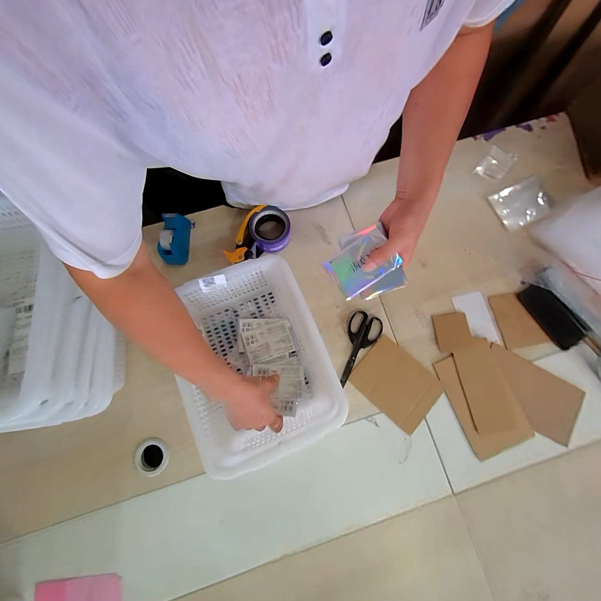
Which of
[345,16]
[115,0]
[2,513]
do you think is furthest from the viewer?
[2,513]

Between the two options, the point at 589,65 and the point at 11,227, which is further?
the point at 589,65

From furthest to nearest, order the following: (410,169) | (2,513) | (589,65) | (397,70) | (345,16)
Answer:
(589,65), (2,513), (410,169), (397,70), (345,16)

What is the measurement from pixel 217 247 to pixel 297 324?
0.970 feet

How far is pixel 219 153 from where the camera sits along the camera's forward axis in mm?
276

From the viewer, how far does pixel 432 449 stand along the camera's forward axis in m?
0.56

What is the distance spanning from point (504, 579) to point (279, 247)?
0.85 m

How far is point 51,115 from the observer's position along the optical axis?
166 millimetres

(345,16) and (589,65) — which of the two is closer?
(345,16)

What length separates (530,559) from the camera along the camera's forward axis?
538mm

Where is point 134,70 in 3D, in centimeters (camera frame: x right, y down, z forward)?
(-11.6, -16.0, 17.8)

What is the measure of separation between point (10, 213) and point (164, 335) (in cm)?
38.3

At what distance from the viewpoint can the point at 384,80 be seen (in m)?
0.25

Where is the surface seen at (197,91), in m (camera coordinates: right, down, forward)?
(-0.081, -0.166, 0.202)

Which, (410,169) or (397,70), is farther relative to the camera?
(410,169)

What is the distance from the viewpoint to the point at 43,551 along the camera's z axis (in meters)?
0.51

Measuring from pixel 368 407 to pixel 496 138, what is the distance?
81.5 cm

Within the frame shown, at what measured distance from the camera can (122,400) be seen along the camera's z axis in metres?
0.57

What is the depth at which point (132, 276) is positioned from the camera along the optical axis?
1.001 feet

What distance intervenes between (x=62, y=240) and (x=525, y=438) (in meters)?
0.86

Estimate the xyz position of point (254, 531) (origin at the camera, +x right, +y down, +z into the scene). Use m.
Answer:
(-0.090, 0.450, 0.497)

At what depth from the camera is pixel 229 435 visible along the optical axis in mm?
490

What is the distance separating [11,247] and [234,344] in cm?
45.3
